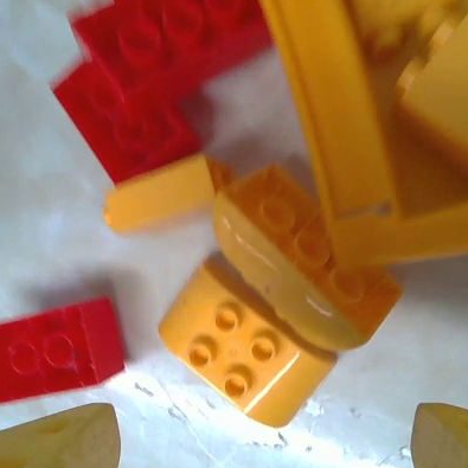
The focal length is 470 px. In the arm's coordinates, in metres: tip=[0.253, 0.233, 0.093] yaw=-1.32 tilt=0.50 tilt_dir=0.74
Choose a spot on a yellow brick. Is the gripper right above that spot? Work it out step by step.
Yellow brick: pixel (245, 350)
Spot straight below the gripper: (313, 352)
Offset right in the picture ≈ -0.024 m
Offset up in the picture ≈ 0.001 m
Picture right, in the arm's axes = (cos(yaw), sin(yaw)) = (cos(-1.32), sin(-1.32)) = (0.248, -0.969)
Picture up, in the arm's axes = (-sin(yaw), cos(yaw)) = (0.969, 0.248)
Move = offset right × picture right + offset up × picture up = -0.024 × (0.248, -0.969) + 0.001 × (0.969, 0.248) = (-0.005, 0.024) m
Target = tip + move = (0.253, 0.233) + (-0.005, 0.024) = (0.248, 0.257) m
Distance to move = √((-0.005)² + 0.024²) = 0.025 m
Lined up (within 0.02 m)? 0.025 ≥ 0.02, so no
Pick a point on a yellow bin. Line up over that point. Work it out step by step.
Yellow bin: pixel (322, 116)
Spot straight below the gripper: (313, 352)
Offset right in the picture ≈ 0.005 m
Offset up in the picture ≈ 0.075 m
Picture right, in the arm's axes = (cos(yaw), sin(yaw)) = (cos(-1.32), sin(-1.32)) = (0.248, -0.969)
Picture up, in the arm's axes = (-sin(yaw), cos(yaw)) = (0.969, 0.248)
Move = offset right × picture right + offset up × picture up = 0.005 × (0.248, -0.969) + 0.075 × (0.969, 0.248) = (0.074, 0.014) m
Target = tip + move = (0.253, 0.233) + (0.074, 0.014) = (0.327, 0.247) m
Distance to move = √(0.074² + 0.014²) = 0.075 m
Lined up before the move (within 0.02 m)? 0.075 ≥ 0.02, so no
